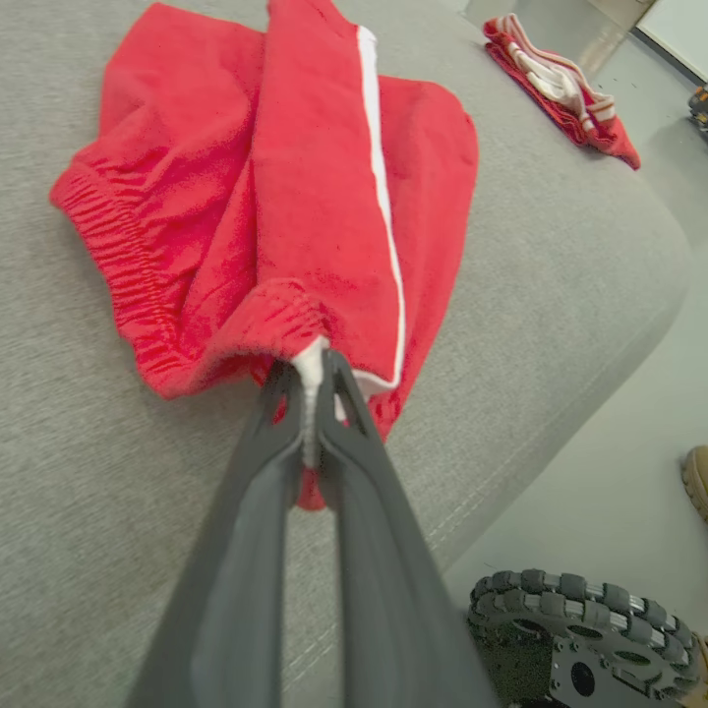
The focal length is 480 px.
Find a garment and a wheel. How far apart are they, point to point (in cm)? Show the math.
Garment: pixel (306, 197), depth ≈ 17.5 cm
Wheel: pixel (579, 639), depth ≈ 41.7 cm
Offset in the image plane ≈ 40.8 cm
Depth offset = 41.7 - 17.5 = 24.2 cm
Distance = sqrt(offset in the image plane^2 + depth offset^2) = sqrt(40.8^2 + 24.2^2) = 47.4 cm
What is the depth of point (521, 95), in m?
0.473
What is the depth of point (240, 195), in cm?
18.7
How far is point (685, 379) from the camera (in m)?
1.009
